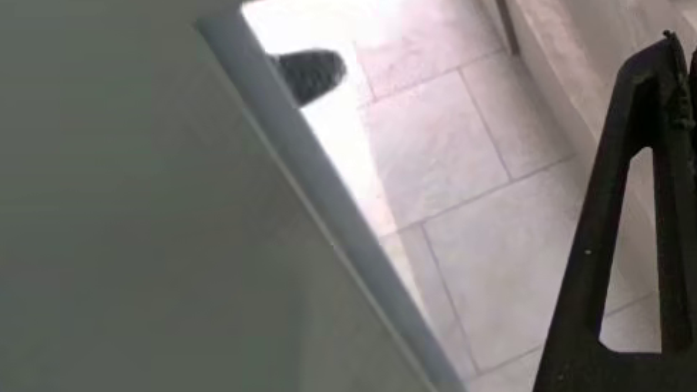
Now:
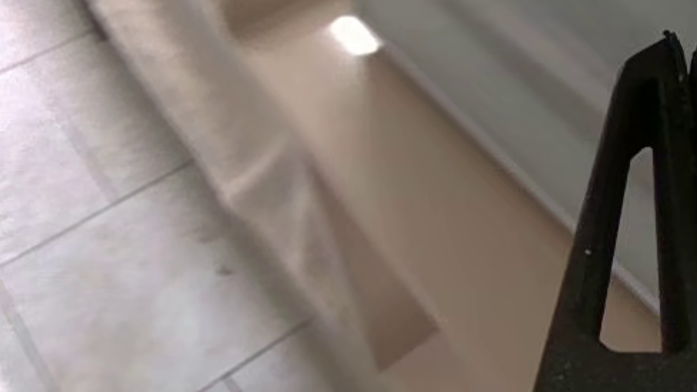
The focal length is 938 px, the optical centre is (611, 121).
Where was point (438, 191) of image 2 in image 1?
out of view
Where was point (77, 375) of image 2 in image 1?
[474, 306]
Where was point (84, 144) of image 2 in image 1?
[493, 134]
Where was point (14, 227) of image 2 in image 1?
[440, 190]
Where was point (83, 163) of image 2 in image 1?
[491, 148]
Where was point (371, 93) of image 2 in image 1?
out of view
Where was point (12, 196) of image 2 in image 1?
[440, 167]
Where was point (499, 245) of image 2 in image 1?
out of view
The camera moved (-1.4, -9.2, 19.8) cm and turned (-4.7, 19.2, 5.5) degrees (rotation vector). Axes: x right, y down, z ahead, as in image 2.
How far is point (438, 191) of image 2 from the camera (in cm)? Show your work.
In image 1: out of view, so can't triangulate
Depth ~ 40.8 cm
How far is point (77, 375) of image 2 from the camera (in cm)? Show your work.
In image 1: (474, 306)
Lens distortion: small
Corrected for the turn = (474, 306) rotated by (4.7, -19.2, -5.5) degrees = (145, 272)
Parallax in y = 272 - 375 = -103 px
Pixels from centre = 272 - 121 = 151 px
Depth = (focal length * move down - pixels from centre * move ahead) / parallax = (938 * (-9.2) - 151 * 19.8) / (-103) = (-8629.6 - 2989.8) / (-103) = -11619.4 / (-103) = 112.8 cm
